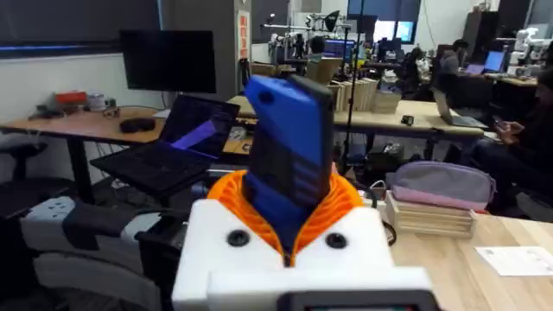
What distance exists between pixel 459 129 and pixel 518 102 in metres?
1.938

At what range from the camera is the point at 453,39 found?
18.061 feet

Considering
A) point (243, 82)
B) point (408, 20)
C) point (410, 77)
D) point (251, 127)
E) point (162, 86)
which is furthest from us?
point (408, 20)

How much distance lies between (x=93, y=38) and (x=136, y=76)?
2.079ft

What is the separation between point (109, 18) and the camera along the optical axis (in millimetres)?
2279

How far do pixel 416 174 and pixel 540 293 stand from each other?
0.306 meters

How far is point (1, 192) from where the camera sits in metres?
1.501

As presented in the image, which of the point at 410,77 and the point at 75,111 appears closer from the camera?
the point at 75,111

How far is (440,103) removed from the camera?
1.996m

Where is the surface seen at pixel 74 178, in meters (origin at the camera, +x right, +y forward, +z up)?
(-1.343, 2.060, -0.177)

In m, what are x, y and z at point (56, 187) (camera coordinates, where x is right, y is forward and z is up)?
(-1.126, 1.587, -0.180)

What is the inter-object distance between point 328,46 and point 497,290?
3.827 meters

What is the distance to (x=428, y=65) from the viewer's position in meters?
5.204

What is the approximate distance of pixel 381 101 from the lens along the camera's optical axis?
212.5 cm

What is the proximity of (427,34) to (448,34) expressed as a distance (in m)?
0.338

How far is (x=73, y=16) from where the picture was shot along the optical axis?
6.619ft

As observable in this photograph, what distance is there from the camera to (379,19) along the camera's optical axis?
5.568 meters

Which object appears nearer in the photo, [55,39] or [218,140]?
[218,140]

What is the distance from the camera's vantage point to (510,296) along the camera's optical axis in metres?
0.578

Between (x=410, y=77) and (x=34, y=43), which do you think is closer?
(x=34, y=43)

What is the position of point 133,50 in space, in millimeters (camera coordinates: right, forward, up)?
(-841, 1807, 578)

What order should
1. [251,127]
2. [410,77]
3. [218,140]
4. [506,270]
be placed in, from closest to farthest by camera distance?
[506,270] → [218,140] → [251,127] → [410,77]

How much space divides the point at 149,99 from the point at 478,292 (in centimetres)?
274.3
